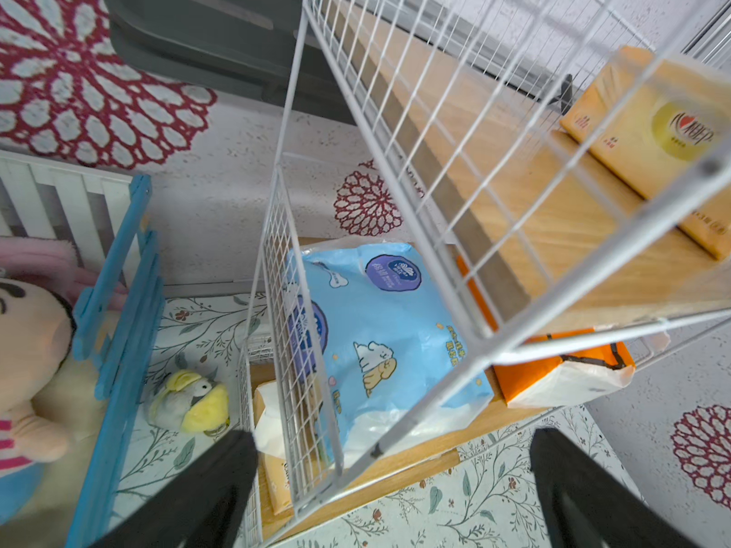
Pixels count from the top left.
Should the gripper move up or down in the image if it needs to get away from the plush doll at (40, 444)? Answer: up
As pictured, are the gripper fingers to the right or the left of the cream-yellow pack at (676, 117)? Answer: left
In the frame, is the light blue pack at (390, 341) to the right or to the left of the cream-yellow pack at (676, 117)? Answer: left
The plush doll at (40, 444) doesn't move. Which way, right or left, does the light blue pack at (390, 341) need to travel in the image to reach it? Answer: left
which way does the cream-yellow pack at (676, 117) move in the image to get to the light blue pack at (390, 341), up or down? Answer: down
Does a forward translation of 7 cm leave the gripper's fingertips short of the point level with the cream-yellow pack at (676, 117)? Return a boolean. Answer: true
